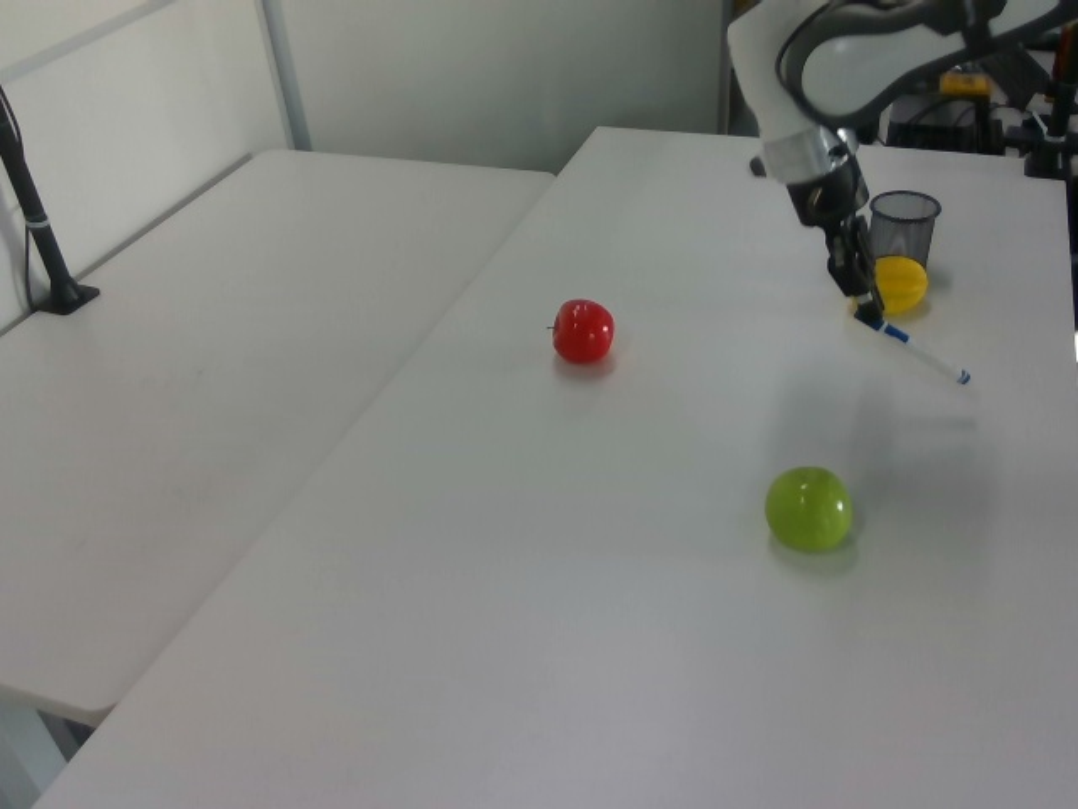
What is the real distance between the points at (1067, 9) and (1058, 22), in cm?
1.1
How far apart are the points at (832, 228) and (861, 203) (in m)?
0.038
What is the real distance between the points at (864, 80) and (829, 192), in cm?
17.6
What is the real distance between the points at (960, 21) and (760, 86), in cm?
21.3
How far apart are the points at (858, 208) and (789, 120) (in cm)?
11.9
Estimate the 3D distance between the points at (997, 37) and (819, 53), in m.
0.141
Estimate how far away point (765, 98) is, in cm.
101.4
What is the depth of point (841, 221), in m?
1.055
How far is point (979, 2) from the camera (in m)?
0.829
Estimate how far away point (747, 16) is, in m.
0.986
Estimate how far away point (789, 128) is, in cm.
101.9
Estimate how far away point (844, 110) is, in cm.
90.1
